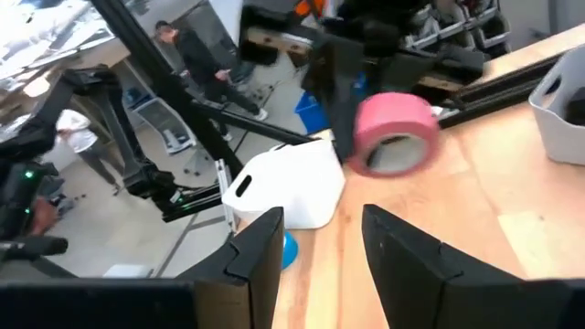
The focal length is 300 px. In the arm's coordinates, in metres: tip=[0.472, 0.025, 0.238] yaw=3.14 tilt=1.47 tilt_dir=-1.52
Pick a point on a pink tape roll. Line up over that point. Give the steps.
Pink tape roll: at (397, 127)
Where the gripper would land: below the picture
Offset right in the picture ≈ 0.048 m
Offset up in the picture ≈ 0.079 m
Picture right, in the arm's axes = (cos(yaw), sin(yaw)) = (cos(3.14), sin(3.14)) = (-1.000, 0.002)
Picture up, in the arm's axes = (-sin(yaw), cos(yaw)) = (-0.002, -1.000)
Move = offset right · picture right + offset up · picture up = 0.048 · (-1.000, 0.002) + 0.079 · (-0.002, -1.000) = (-0.048, -0.079) m
New position = tip + move = (0.472, 0.025) + (-0.048, -0.079) = (0.424, -0.054) m
Distance to move = √((-0.048)² + (-0.079)²) = 0.092 m
Lined up before moving (within 0.02 m)? 0.092 ≥ 0.02, so no
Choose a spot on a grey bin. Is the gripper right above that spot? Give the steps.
Grey bin: at (561, 133)
Where the gripper would land: below the picture
Offset right in the picture ≈ 0.225 m
Offset up in the picture ≈ 0.212 m
Picture right, in the arm's axes = (cos(yaw), sin(yaw)) = (cos(3.14), sin(3.14)) = (-1.000, 0.002)
Picture up, in the arm's axes = (-sin(yaw), cos(yaw)) = (-0.002, -1.000)
Move = offset right · picture right + offset up · picture up = 0.225 · (-1.000, 0.002) + 0.212 · (-0.002, -1.000) = (-0.225, -0.212) m
New position = tip + move = (0.472, 0.025) + (-0.225, -0.212) = (0.247, -0.187) m
Distance to move = √((-0.225)² + (-0.212)²) = 0.309 m
Lined up (within 0.02 m)? 0.309 ≥ 0.02, so no
